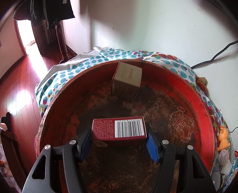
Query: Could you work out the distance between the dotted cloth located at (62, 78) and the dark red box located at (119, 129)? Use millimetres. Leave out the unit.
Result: 320
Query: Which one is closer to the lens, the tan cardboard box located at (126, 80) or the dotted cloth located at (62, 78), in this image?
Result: tan cardboard box
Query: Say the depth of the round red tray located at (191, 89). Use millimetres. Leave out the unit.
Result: 165
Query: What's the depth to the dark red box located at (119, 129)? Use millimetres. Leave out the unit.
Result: 98
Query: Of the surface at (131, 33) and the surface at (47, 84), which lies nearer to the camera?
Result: surface at (47, 84)
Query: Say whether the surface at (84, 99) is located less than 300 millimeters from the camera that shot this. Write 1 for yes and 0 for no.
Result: 1
